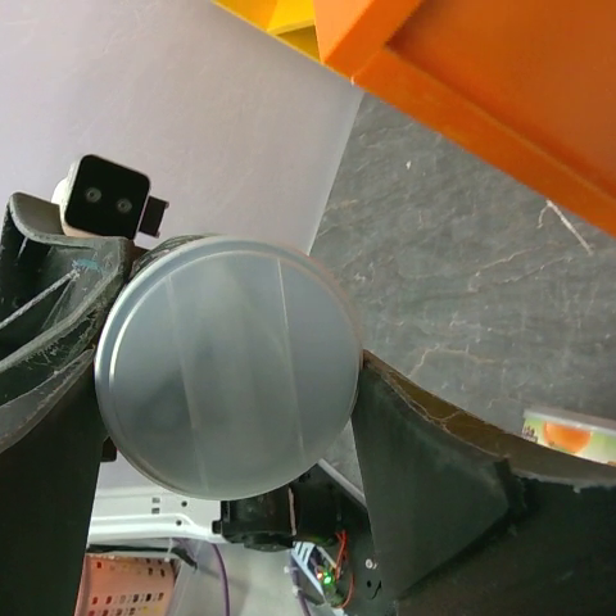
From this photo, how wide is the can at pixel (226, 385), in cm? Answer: 6.4 centimetres
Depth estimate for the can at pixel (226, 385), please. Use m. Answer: 0.119 metres
